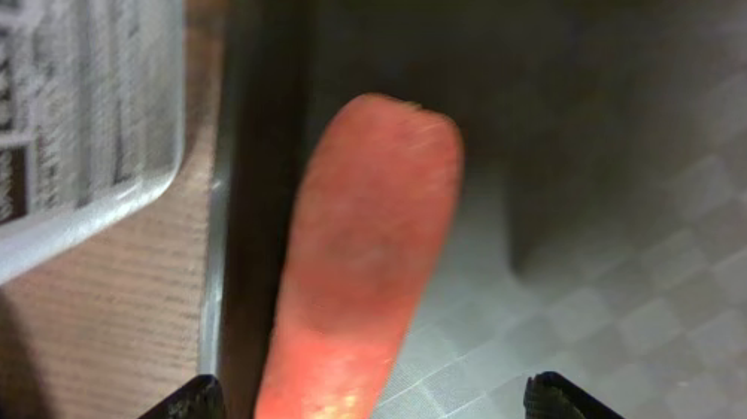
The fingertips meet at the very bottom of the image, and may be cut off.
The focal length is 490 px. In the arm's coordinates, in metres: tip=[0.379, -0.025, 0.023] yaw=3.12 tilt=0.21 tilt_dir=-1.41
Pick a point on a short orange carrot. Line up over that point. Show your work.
Short orange carrot: pixel (360, 257)
Going straight down, the gripper lands at: (372, 390)
Gap right in the picture ~ -0.003 m
Gap up in the picture ~ 0.030 m
Picture right, in the arm's axes = (cos(yaw), sin(yaw)) = (cos(3.12), sin(3.12)) = (-1.000, 0.022)
Picture up, in the arm's axes = (-sin(yaw), cos(yaw)) = (-0.022, -1.000)
Move = gap right * picture right + gap up * picture up = -0.003 * (-1.000, 0.022) + 0.030 * (-0.022, -1.000) = (0.002, -0.030) m
New position = tip + move = (0.379, -0.025) + (0.002, -0.030) = (0.381, -0.055) m
Distance to move = sqrt(0.002**2 + (-0.030)**2) = 0.030 m
Already lined up (within 0.02 m)? 0.030 >= 0.02, so no
